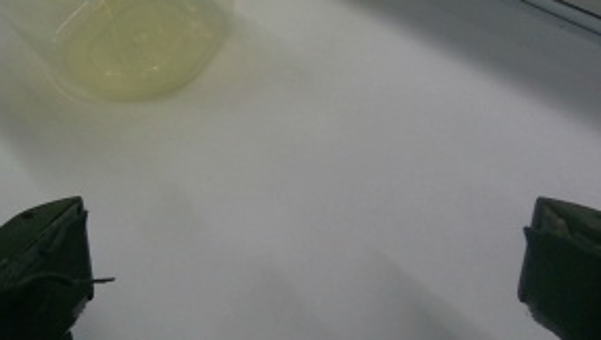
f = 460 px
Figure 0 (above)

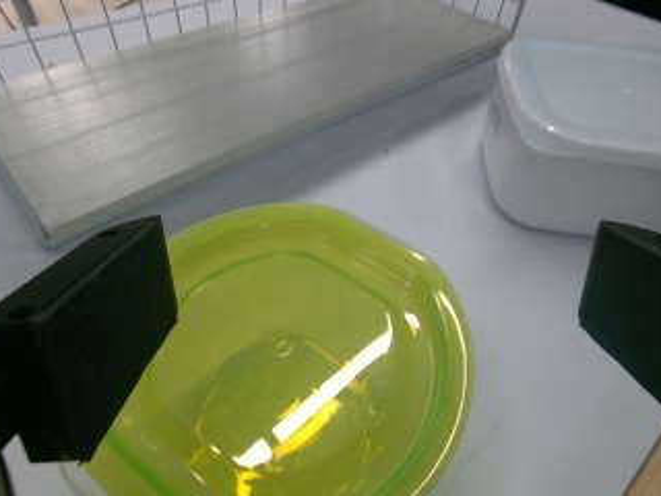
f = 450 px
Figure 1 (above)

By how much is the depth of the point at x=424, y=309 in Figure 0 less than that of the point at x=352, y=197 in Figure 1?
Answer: 124 mm
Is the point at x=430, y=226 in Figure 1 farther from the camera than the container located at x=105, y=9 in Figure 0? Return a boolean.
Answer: true
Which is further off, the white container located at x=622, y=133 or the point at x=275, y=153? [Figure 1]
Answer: the point at x=275, y=153
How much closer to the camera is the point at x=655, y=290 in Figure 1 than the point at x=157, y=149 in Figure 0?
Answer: 79 mm
